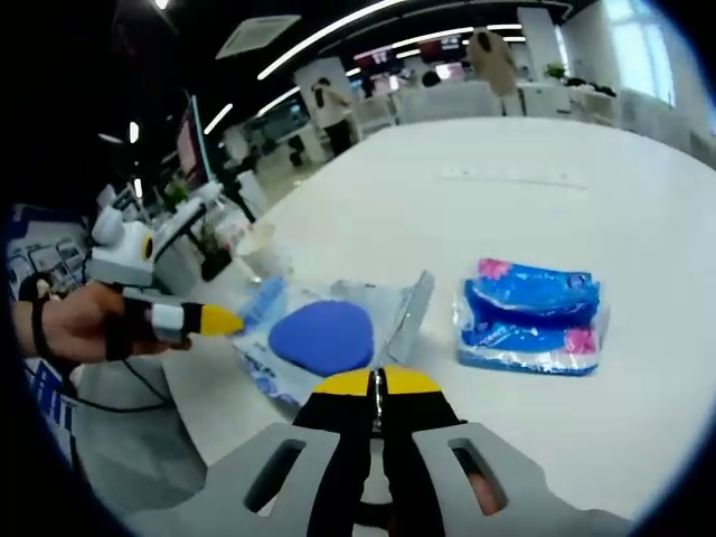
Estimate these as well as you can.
Estimate how far the point at 379,95 lies from the point at 284,209 in the physical scene.
[A] 789 millimetres
[B] 1444 millimetres
[C] 2642 millimetres
Answer: [C] 2642 millimetres
how far past the point at 460,181 is the point at 379,95, depth-wise
[A] 3744 millimetres
[B] 1999 millimetres
Answer: [B] 1999 millimetres
What's the depth to the point at 284,209?
[A] 575 millimetres
[B] 1187 millimetres
Answer: [A] 575 millimetres
Give the 3D distance separating the point at 329,124 and the point at 460,181.
[A] 13660 millimetres
[B] 3070 millimetres
[C] 1455 millimetres
[D] 6476 millimetres
Answer: [B] 3070 millimetres
The point at 413,101 is how far from the camera?
[A] 905 millimetres
[B] 496 millimetres
Answer: [A] 905 millimetres
Tell me how far into the scene the point at 239,417 sits, measured from the camera.
[A] 84 millimetres
[B] 39 millimetres
[C] 18 millimetres
[D] 181 millimetres
Answer: [D] 181 millimetres
Estimate the distance that separates the point at 239,417 and the point at 298,335.
[A] 214 millimetres
[B] 126 millimetres
[C] 364 millimetres
Answer: [B] 126 millimetres
